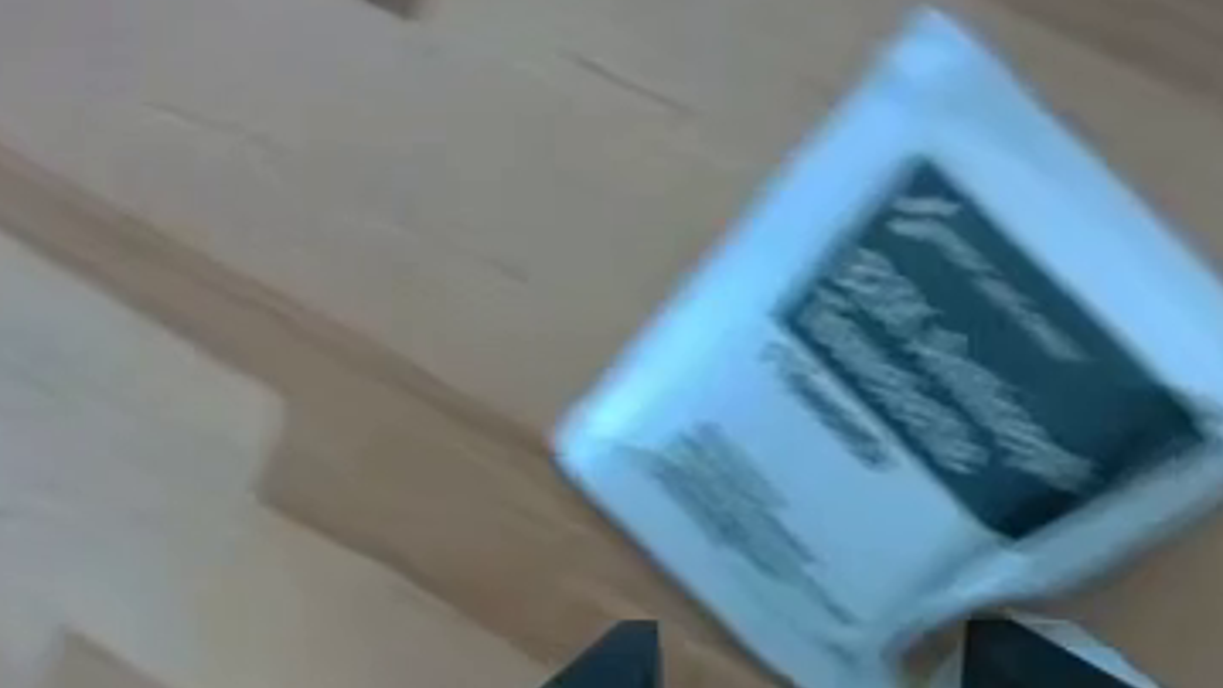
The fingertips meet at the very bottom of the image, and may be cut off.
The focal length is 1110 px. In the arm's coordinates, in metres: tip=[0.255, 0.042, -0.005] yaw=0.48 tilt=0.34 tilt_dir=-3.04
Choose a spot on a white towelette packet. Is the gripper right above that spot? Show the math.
White towelette packet: at (948, 389)
Going straight down, the gripper lands at: (851, 661)
Offset right in the picture ≈ 0.008 m
Offset up in the picture ≈ 0.028 m
Picture right, in the arm's axes = (cos(yaw), sin(yaw)) = (cos(0.48), sin(0.48)) = (0.887, 0.462)
Picture up, in the arm's axes = (-sin(yaw), cos(yaw)) = (-0.462, 0.887)
Move = offset right · picture right + offset up · picture up = 0.008 · (0.887, 0.462) + 0.028 · (-0.462, 0.887) = (-0.006, 0.029) m
Target = tip + move = (0.255, 0.042) + (-0.006, 0.029) = (0.249, 0.071) m
Length of the move = √((-0.006)² + 0.029²) = 0.030 m
Lined up (within 0.02 m)? 0.030 ≥ 0.02, so no
